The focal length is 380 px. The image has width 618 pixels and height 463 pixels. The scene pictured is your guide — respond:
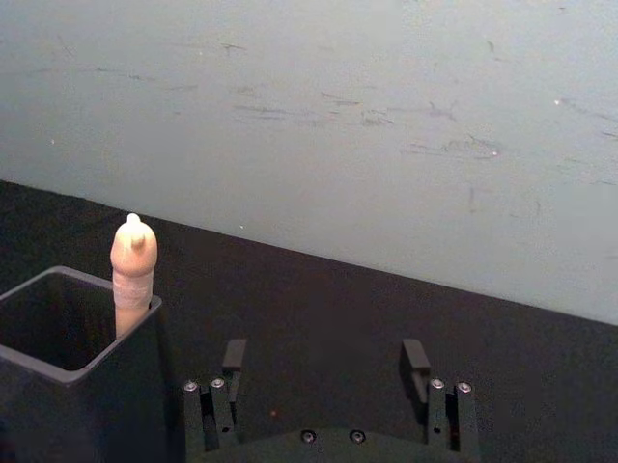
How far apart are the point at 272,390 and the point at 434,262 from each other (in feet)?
0.762

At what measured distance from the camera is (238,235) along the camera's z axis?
1.607 feet

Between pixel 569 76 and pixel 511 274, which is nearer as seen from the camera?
pixel 569 76

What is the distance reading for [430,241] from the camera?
1.373 ft

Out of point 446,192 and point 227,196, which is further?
point 227,196

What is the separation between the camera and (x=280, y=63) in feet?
1.260

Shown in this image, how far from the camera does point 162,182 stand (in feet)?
1.613

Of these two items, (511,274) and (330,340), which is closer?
(330,340)

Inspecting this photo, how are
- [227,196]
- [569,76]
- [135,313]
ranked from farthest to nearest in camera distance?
1. [227,196]
2. [569,76]
3. [135,313]

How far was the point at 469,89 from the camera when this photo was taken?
0.345 metres

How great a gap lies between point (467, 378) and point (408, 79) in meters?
0.273

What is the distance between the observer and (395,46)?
34.7 centimetres

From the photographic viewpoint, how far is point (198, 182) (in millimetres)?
475

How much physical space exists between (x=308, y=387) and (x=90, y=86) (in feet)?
1.425

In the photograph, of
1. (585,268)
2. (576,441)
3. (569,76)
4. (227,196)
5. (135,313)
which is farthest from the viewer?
(227,196)

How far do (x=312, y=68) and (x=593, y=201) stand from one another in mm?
297

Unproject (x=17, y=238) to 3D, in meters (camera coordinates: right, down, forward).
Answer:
(-0.335, 0.008, 0.436)

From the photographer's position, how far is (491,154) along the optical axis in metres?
0.363

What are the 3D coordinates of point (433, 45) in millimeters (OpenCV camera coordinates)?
(113, -167, 338)

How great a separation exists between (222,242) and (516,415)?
340 millimetres

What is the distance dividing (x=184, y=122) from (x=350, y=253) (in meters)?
0.248

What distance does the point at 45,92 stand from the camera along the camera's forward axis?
485 mm

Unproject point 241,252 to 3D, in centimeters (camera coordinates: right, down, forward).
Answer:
(-7.7, 2.4, 44.7)
